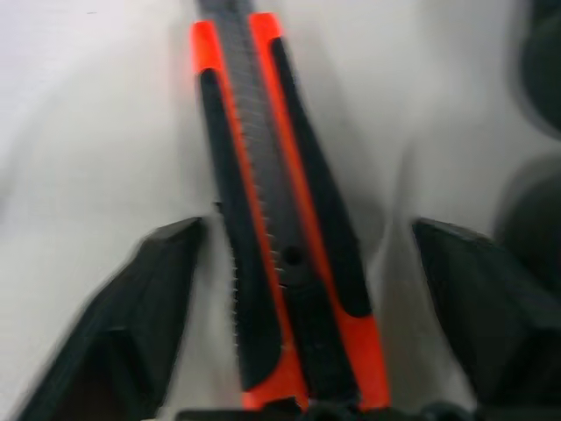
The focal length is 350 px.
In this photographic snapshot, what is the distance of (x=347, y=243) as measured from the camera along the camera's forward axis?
86 millimetres

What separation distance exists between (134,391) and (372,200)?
79 millimetres

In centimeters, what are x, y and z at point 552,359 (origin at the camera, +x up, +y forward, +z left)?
(-2.6, 5.8, -4.8)

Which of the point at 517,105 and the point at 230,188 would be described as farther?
the point at 517,105

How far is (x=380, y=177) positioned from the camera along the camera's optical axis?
10.6 centimetres

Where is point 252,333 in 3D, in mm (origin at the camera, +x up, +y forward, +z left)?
(-28, 79, 6)

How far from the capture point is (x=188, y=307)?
0.087 meters

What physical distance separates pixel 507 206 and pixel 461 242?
0.039 metres

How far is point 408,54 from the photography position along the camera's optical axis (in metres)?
0.113

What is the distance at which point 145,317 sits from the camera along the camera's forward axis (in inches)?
2.57

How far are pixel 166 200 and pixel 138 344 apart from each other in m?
0.051

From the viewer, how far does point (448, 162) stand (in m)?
0.107

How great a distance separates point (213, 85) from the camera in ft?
0.321

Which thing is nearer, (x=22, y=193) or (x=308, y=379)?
(x=308, y=379)

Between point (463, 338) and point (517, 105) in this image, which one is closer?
point (463, 338)

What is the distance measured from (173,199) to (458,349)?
8.6 cm

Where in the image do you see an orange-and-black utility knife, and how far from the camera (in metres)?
[263, 174], 0.090 metres

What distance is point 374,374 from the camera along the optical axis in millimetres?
77
